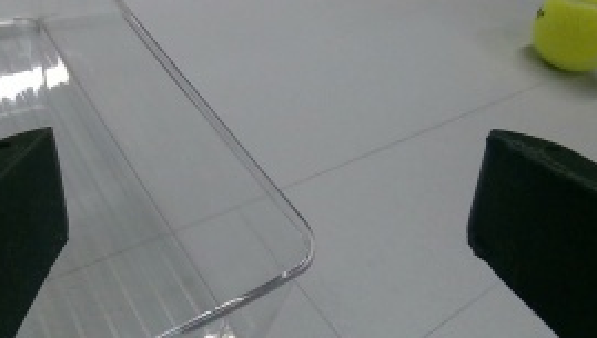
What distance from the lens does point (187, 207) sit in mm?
208

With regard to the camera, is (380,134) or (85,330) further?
(380,134)

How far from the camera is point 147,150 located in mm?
227

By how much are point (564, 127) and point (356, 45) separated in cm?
15.1

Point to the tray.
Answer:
(271, 214)

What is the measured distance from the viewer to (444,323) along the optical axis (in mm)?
207

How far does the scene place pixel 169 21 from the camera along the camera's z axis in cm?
32.1

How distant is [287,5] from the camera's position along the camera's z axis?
1.232 feet

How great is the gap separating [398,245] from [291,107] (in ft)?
0.339

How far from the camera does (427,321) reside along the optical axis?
20.5cm

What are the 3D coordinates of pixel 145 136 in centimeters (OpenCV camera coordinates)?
(-7.3, -1.5, 22.4)

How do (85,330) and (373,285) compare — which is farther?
(373,285)

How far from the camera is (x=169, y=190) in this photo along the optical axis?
0.215 meters

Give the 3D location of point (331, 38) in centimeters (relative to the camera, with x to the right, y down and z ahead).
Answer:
(2.2, -9.3, 35.6)

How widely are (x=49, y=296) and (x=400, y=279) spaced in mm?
145

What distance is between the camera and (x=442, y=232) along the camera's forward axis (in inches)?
9.64

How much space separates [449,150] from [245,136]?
0.403 feet

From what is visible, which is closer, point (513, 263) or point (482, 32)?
point (513, 263)

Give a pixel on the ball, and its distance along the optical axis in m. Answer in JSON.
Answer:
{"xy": [587, 23], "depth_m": 0.369}
